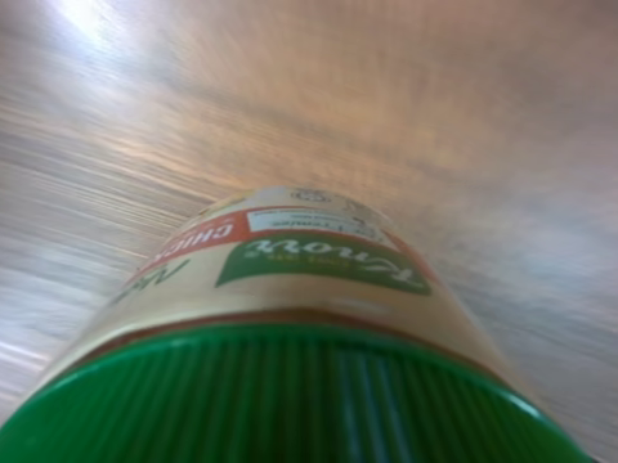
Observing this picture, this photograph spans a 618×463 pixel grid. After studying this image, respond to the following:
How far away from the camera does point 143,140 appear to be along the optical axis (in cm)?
24.2

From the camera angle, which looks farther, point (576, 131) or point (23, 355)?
point (23, 355)

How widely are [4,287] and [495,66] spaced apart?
332 mm

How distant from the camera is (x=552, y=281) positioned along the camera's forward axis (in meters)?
0.273

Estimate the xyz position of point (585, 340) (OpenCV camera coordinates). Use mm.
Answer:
(182, 72, 284)

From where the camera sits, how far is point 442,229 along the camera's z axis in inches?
10.33

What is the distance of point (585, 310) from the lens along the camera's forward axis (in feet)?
0.915

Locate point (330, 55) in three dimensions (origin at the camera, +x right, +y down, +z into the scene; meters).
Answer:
(0.012, -0.099, 0.236)

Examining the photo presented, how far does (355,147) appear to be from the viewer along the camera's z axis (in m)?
0.248

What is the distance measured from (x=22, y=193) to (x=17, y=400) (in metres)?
0.152

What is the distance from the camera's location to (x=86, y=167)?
0.245 m

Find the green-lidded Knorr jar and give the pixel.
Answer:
(303, 277)

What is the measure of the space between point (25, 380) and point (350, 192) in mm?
259

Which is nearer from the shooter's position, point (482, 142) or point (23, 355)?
point (482, 142)

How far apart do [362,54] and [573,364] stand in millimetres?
245

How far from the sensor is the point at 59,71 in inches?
9.09

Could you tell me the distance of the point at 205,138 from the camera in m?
0.244
